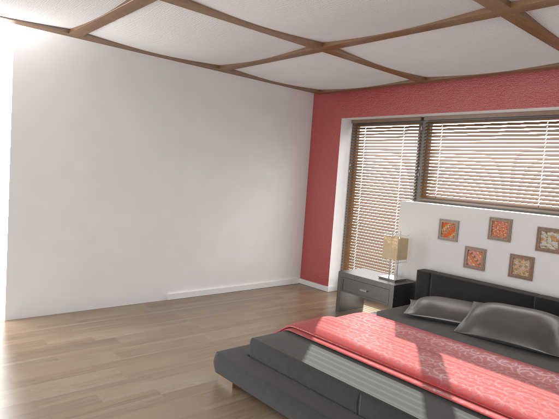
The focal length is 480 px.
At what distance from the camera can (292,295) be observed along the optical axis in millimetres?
5601

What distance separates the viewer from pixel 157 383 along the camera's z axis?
10.1ft

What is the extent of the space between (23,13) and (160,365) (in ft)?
8.46

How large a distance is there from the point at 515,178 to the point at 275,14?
2.79 meters

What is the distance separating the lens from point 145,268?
15.9 feet

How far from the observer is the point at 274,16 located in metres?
2.94

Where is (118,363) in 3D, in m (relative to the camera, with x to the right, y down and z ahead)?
(-1.12, 1.07, 3.35)

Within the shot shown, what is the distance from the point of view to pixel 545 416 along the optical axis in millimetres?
2231

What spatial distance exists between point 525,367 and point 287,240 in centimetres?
354

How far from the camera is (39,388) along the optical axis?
9.55ft

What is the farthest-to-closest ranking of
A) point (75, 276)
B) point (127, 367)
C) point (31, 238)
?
point (75, 276), point (31, 238), point (127, 367)

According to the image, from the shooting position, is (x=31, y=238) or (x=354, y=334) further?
(x=31, y=238)

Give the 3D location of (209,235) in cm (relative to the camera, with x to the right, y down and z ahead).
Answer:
(-76, 29, 530)

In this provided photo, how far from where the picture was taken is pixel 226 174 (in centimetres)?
537

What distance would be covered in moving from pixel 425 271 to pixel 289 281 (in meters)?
2.03

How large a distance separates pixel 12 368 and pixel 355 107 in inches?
166

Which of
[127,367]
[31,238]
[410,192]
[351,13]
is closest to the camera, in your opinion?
[351,13]

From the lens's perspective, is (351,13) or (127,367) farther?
(127,367)

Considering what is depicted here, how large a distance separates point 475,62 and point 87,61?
10.6 feet

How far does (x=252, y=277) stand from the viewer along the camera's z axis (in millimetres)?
5762

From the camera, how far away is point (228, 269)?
18.1 feet

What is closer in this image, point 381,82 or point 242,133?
point 381,82

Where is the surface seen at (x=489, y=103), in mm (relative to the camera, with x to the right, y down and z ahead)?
(1915, -969, 4416)
